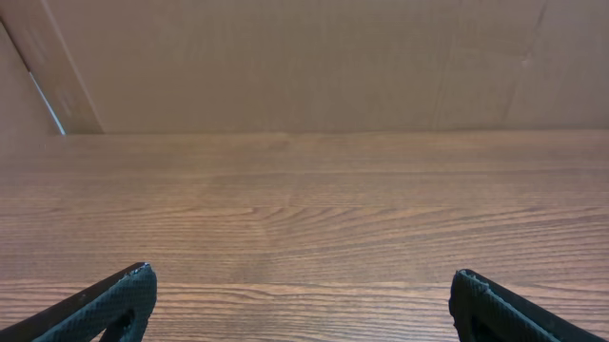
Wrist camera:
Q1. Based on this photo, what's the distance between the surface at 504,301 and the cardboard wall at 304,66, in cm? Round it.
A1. Estimated: 53 cm.

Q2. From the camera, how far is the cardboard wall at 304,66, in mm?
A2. Close to 548 mm.

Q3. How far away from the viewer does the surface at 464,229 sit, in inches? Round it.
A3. The depth is 14 in.

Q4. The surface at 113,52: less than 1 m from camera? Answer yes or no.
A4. yes

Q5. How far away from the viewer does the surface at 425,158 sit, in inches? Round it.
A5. I'd say 20 in.

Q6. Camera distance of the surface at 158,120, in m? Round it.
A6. Roughly 0.61 m from the viewpoint.

